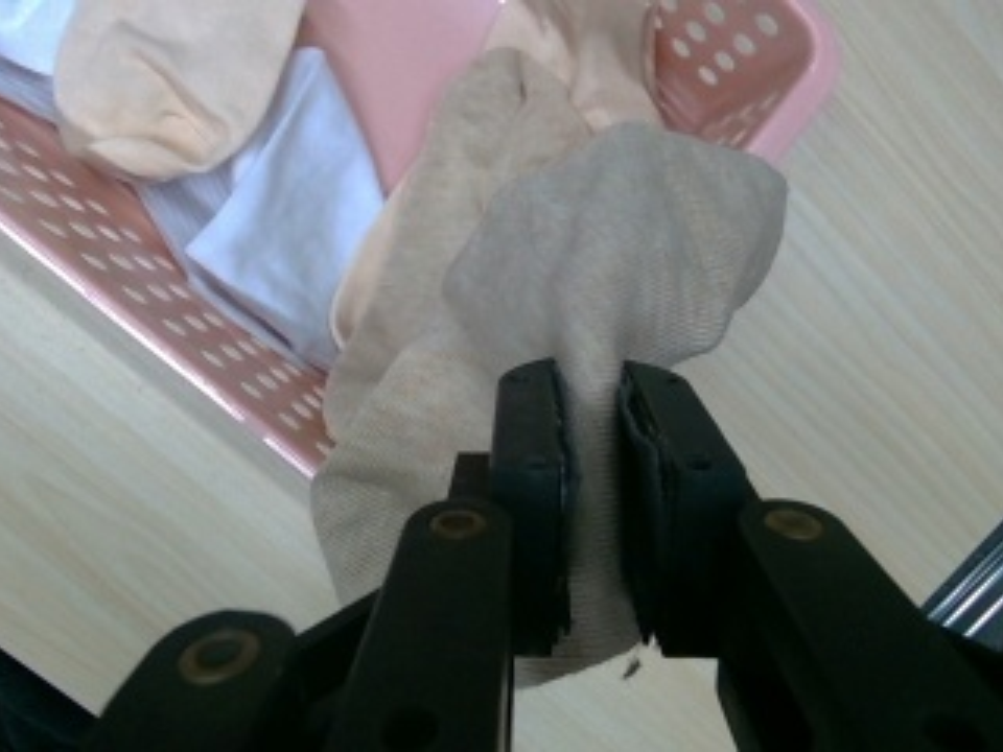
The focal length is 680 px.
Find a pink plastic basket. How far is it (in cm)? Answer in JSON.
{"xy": [744, 51], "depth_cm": 23.7}
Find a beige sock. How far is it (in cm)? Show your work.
Location: (167, 67)
Opposite edges: (54, 89), (274, 89)
Span in pixels = 274 - 54 = 220 px
Actual span ≈ 7.8 cm
Distance = focal length * actual span / span in pixels = 680 * 7.8 / 220 = 24.1 cm
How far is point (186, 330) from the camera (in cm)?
21.5
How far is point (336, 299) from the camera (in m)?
0.27
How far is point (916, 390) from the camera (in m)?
0.32
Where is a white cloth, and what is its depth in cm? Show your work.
Location: (267, 258)
Opposite edges: (246, 328), (355, 127)
Span in pixels = sqrt((355 - 246)^2 + (328 - 127)^2) = 229 px
Actual span ≈ 8.8 cm
Distance = focal length * actual span / span in pixels = 680 * 8.8 / 229 = 26.1 cm
